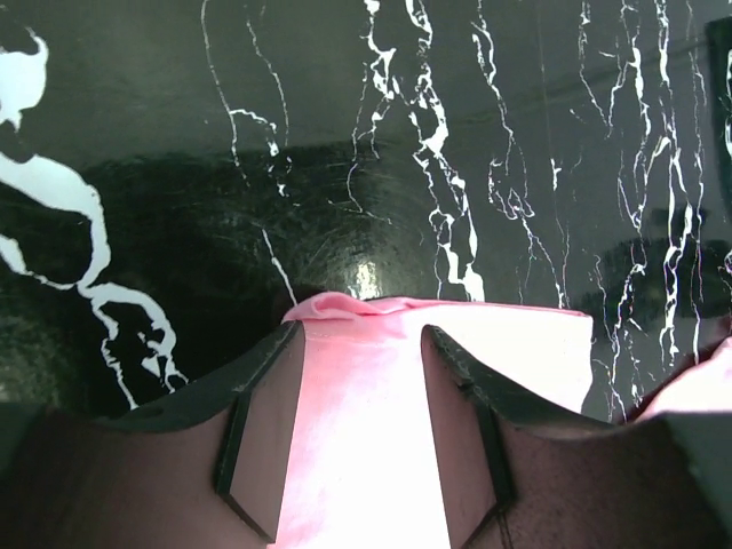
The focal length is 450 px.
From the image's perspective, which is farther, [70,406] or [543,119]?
[543,119]

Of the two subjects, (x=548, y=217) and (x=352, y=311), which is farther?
(x=548, y=217)

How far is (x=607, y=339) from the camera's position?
268 mm

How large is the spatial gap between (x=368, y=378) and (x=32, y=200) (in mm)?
120

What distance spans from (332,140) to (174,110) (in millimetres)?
53

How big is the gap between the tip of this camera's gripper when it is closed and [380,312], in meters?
0.024

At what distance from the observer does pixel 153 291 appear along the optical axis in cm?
13.1

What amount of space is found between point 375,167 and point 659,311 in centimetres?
24.4

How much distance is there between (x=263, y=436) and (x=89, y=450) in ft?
0.189

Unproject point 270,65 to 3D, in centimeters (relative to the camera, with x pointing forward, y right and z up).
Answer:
(14.6, -3.2, 7.0)

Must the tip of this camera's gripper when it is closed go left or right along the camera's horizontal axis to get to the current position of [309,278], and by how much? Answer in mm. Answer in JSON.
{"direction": "left", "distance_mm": 19}

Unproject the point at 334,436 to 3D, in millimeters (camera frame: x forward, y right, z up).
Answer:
(166, -12, -59)

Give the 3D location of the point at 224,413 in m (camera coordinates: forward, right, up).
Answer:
(0.074, -0.024, -0.023)

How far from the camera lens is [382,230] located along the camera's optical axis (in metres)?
0.174

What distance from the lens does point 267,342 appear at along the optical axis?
121 millimetres

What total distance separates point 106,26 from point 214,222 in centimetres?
5.9

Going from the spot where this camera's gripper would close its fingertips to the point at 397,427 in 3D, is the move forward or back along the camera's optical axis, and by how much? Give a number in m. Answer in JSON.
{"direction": "forward", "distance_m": 0.033}

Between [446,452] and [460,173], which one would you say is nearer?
[446,452]

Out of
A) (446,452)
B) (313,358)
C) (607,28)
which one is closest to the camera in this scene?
(446,452)

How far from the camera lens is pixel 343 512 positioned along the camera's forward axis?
0.172m

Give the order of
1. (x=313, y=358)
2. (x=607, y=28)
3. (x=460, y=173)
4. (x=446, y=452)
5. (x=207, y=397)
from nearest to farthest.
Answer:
(x=207, y=397) → (x=446, y=452) → (x=313, y=358) → (x=460, y=173) → (x=607, y=28)

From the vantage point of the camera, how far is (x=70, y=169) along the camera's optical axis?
0.387 ft

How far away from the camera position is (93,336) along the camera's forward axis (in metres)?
0.124

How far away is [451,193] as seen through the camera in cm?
19.2

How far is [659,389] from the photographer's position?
0.310 metres

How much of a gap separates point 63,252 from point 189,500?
9.0 centimetres

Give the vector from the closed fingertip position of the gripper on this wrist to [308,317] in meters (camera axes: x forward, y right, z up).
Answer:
(0.007, -0.019, 0.006)
